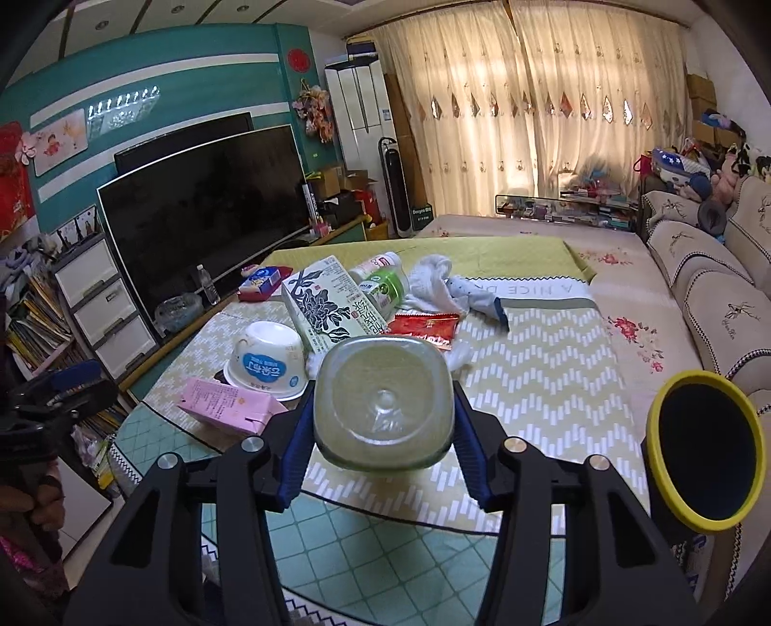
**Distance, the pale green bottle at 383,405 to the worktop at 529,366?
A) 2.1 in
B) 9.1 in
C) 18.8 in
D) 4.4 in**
B

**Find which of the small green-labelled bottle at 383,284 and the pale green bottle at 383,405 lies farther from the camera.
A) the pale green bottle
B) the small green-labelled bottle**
B

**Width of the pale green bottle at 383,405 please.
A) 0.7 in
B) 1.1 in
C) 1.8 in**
C

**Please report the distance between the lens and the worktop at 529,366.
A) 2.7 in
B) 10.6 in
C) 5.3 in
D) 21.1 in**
B

